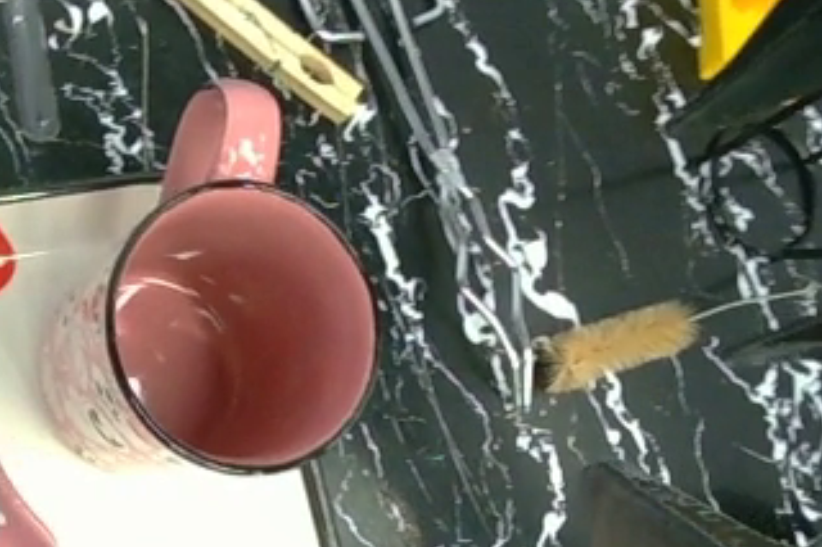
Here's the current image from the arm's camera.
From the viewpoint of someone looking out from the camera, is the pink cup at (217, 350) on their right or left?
left
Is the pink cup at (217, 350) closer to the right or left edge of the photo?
left
